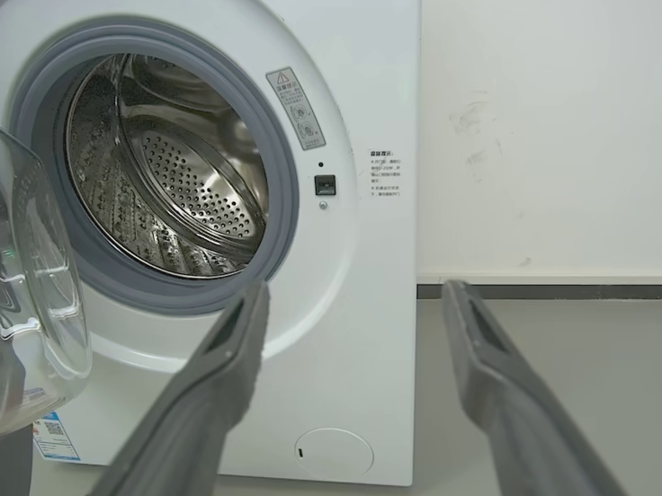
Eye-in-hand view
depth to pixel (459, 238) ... 108.4 cm
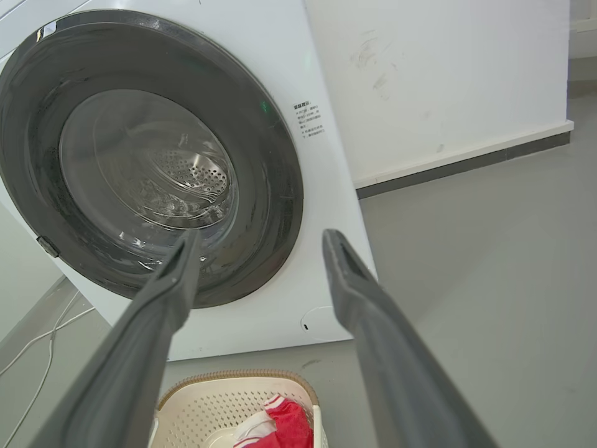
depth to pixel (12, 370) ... 95.0 cm
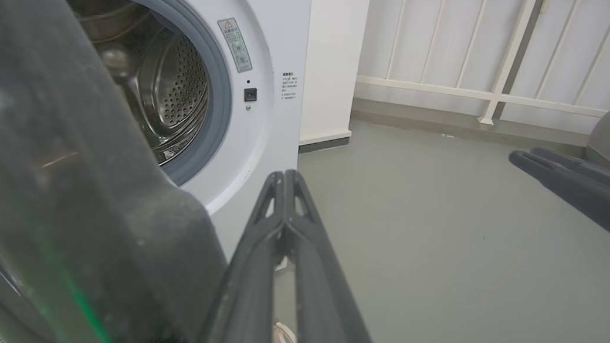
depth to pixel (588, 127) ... 169.9 cm
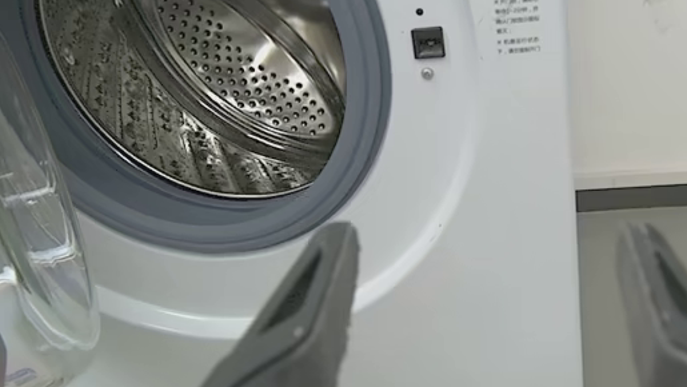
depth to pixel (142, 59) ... 90.6 cm
